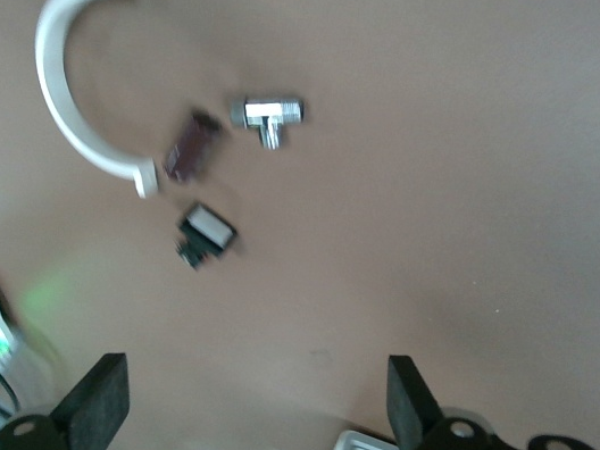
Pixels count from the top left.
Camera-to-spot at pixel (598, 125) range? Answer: Approx. 31.4 cm.
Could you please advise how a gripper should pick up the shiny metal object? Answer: Grip it firmly across its body
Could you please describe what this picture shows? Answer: A robot gripper's two dark fingers are seen above a plain brownish surface holding a shiny metal fitting, a dark reddish-brown object, a small black and grey item and part of a curved white object.
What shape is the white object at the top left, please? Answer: A curved arc
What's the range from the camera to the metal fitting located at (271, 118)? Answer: Approx. 34.6 cm.
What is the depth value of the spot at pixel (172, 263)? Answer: Approx. 46.7 cm.
